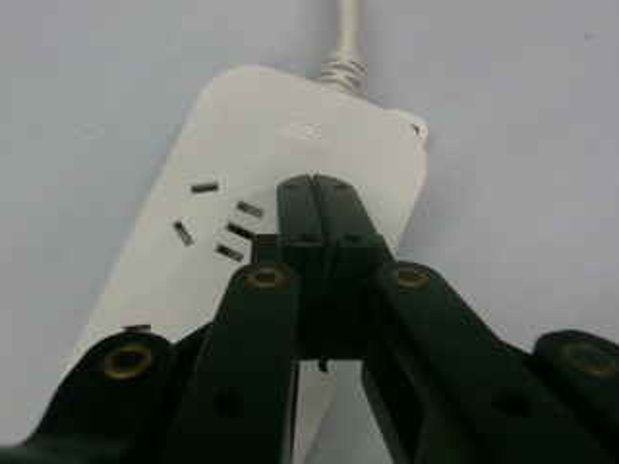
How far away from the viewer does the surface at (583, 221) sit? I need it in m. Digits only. 0.139
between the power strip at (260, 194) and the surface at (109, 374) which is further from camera power strip at (260, 194)
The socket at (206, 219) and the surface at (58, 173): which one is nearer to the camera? socket at (206, 219)
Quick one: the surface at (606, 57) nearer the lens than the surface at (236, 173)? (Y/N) N
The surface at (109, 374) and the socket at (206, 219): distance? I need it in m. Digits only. 0.066
